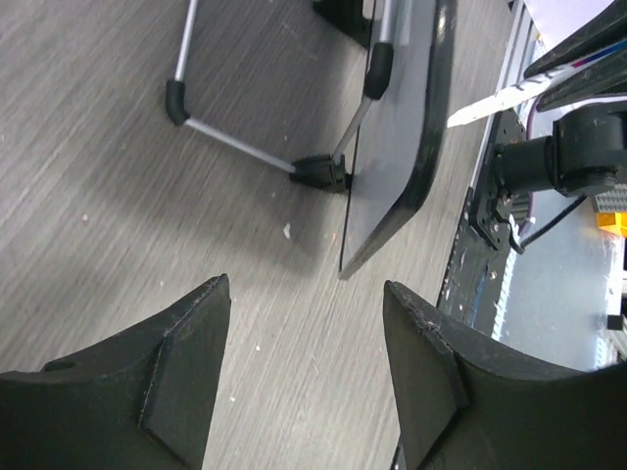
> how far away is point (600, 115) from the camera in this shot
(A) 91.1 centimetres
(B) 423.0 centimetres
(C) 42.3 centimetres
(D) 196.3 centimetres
(C) 42.3 centimetres
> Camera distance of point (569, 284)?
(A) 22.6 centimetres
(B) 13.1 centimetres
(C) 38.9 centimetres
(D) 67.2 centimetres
(D) 67.2 centimetres
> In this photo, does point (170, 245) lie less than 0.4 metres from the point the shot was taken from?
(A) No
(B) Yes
(B) Yes
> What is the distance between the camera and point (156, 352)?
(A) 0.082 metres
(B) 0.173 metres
(A) 0.082 metres
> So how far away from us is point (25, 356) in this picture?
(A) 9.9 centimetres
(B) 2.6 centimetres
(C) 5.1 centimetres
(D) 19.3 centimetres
(D) 19.3 centimetres
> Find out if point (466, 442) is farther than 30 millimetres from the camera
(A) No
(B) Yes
(B) Yes
